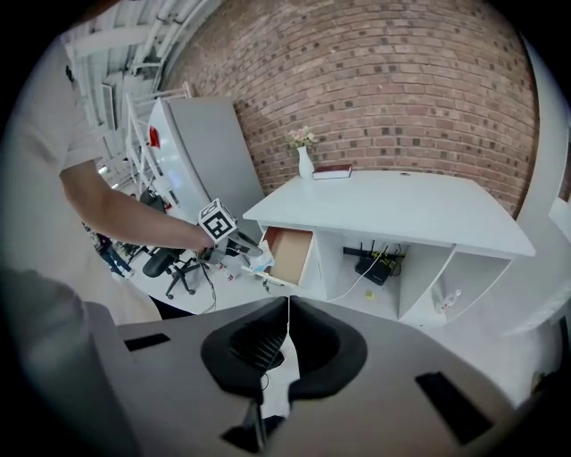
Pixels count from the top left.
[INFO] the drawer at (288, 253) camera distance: 753 mm
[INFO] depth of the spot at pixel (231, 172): 972 mm
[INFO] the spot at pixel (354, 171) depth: 819 mm
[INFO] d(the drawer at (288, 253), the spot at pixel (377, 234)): 481 mm
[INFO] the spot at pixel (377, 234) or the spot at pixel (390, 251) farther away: The spot at pixel (390, 251)
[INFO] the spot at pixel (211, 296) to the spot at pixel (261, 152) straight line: 1544 mm
